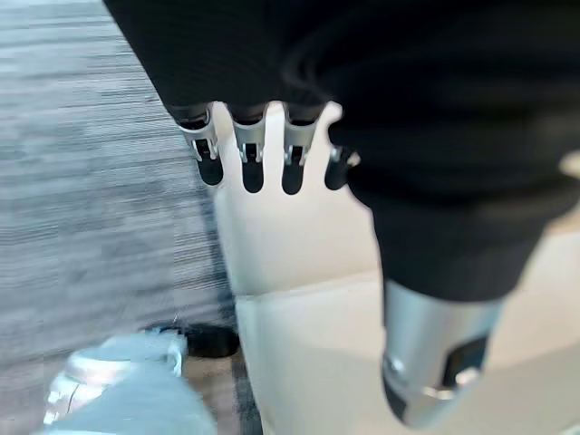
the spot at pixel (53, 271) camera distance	52.0 centimetres
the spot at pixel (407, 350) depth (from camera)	7.0 centimetres
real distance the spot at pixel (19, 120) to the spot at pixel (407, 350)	80.1 centimetres
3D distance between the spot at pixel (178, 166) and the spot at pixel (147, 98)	17.5 centimetres
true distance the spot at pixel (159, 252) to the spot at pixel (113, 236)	9.0 centimetres
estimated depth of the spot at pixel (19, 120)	56.3 centimetres
